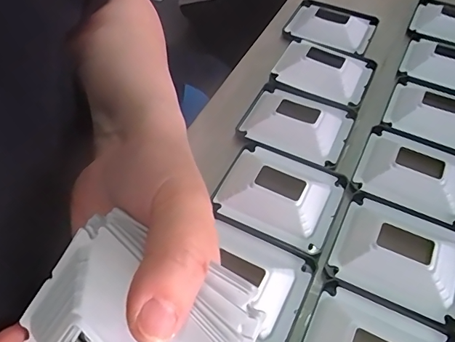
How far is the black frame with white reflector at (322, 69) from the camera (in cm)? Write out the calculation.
Edges: (280, 58), (366, 87)
Physical span ≈ 7.8 cm
Span in pixels = √((366 − 280)² + (87 − 58)²) = 91 px
Focal length ≈ 420 px
Distance from the camera = focal length × physical span ÷ span in pixels = 420 × 7.8 ÷ 91 = 36.0 cm
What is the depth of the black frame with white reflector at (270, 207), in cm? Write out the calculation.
Edges: (227, 172), (332, 220)
Physical span ≈ 7.7 cm
Span in pixels = √((332 − 227)² + (220 − 172)²) = 115 px
Distance from the camera = focal length × physical span ÷ span in pixels = 420 × 7.7 ÷ 115 = 28.1 cm
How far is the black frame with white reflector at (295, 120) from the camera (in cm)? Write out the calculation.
Edges: (248, 110), (344, 145)
Physical span ≈ 7.9 cm
Span in pixels = √((344 − 248)² + (145 − 110)²) = 102 px
Distance from the camera = focal length × physical span ÷ span in pixels = 420 × 7.9 ÷ 102 = 32.5 cm
